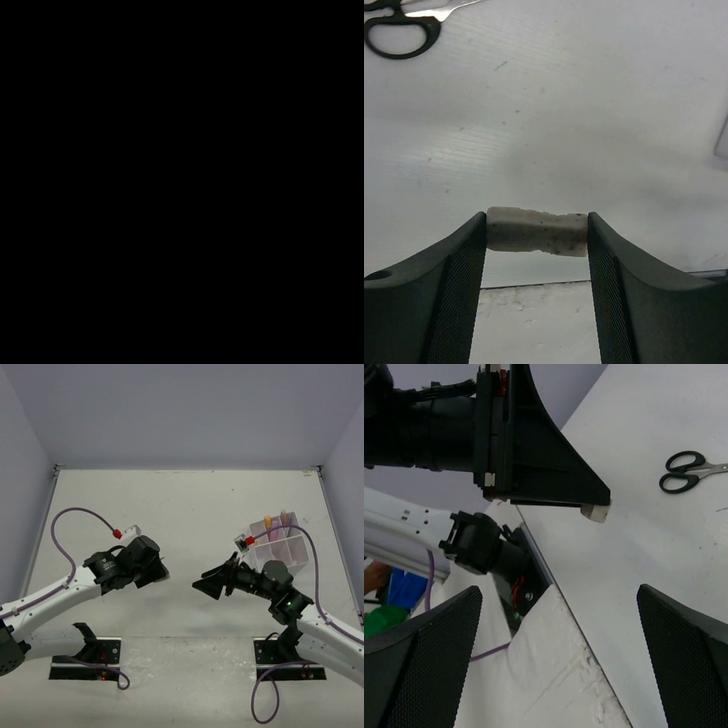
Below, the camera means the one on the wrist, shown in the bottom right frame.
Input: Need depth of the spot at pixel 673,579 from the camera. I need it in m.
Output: 0.318 m
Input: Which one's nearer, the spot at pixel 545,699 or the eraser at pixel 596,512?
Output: The eraser at pixel 596,512
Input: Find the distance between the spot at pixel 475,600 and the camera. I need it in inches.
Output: 5.6 in
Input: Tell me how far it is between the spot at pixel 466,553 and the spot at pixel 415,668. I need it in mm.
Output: 368 mm
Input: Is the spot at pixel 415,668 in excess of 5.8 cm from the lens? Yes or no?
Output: Yes
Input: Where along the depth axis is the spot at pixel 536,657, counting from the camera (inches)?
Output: 17.0 in
